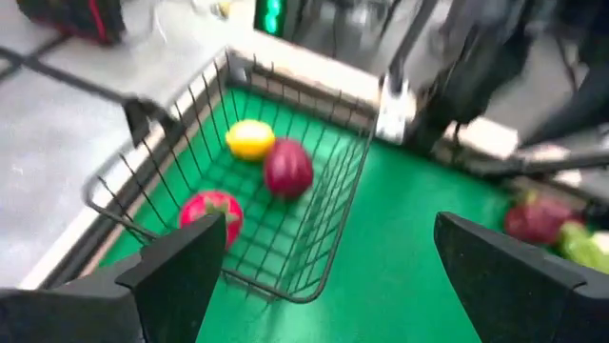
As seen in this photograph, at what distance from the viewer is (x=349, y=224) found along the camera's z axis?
44.0 centimetres

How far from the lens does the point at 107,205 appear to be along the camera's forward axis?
14.41 inches

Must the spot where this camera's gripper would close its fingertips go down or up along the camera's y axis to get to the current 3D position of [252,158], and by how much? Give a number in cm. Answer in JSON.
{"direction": "up", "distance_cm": 4.2}

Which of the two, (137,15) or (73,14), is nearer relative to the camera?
(73,14)

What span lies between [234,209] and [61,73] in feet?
5.801

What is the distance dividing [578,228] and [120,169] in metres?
0.681

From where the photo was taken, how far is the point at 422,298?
399 mm

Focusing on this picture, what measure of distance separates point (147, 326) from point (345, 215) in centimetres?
24.2

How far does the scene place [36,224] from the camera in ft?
3.664

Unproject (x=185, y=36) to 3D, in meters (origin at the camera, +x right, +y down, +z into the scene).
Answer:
(-0.772, -0.877, 1.948)

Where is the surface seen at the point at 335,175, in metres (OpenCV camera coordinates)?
(0.045, 0.002, 0.485)

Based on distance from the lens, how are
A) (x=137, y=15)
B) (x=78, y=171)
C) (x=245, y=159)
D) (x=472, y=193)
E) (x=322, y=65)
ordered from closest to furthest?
1. (x=245, y=159)
2. (x=472, y=193)
3. (x=322, y=65)
4. (x=78, y=171)
5. (x=137, y=15)

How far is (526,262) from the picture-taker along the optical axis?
6.8cm

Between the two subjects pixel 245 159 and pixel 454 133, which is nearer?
pixel 245 159

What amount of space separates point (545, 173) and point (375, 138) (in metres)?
0.272

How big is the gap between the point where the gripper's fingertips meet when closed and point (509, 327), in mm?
56

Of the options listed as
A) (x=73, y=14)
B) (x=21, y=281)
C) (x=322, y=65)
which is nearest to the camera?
(x=322, y=65)

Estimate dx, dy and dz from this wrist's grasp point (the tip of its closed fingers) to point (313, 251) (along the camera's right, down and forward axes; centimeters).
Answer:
(-0.1, 8.1, 29.4)

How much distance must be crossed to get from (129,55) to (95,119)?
0.512 meters

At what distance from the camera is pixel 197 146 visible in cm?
45.5

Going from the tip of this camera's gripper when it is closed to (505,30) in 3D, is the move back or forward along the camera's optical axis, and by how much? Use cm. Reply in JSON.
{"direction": "forward", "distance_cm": 17.4}

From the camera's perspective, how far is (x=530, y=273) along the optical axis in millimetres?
67

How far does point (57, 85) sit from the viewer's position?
59.36 inches

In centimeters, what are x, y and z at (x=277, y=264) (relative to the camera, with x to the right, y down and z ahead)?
(-3.6, 11.1, 38.3)

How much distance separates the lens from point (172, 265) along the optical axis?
0.071m

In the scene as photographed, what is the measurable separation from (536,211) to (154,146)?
56.8 cm
